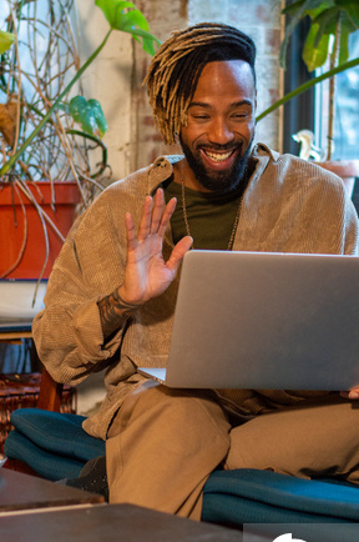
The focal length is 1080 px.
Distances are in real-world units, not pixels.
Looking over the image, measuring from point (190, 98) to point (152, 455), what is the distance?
71 cm

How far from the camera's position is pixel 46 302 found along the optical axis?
2115mm

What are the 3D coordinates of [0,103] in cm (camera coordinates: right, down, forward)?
(-49, -46, 298)

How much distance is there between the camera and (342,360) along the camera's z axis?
1733mm

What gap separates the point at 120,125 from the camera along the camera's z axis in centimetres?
338

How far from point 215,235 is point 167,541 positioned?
1.11 metres

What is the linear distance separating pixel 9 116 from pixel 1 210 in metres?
0.26

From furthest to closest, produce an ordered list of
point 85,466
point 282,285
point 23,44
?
1. point 23,44
2. point 85,466
3. point 282,285

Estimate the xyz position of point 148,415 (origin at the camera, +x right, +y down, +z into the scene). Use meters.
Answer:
(-0.05, 0.25, 1.86)

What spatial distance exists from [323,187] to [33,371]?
131 cm

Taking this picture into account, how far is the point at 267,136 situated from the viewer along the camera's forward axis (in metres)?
3.32

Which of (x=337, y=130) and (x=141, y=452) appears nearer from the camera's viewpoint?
(x=141, y=452)

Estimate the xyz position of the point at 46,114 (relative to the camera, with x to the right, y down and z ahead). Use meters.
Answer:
(-0.34, -0.40, 2.74)

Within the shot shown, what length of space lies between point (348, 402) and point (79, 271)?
59cm

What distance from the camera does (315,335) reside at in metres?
1.68

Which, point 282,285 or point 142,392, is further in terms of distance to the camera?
point 142,392

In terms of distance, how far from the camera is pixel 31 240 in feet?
8.98

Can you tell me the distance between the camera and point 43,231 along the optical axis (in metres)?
2.74

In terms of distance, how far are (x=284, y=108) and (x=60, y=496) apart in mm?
2231

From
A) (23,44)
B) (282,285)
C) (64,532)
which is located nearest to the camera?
(64,532)

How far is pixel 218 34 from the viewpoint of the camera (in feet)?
7.05

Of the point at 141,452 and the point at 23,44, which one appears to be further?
the point at 23,44

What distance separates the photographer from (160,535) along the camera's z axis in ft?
3.76
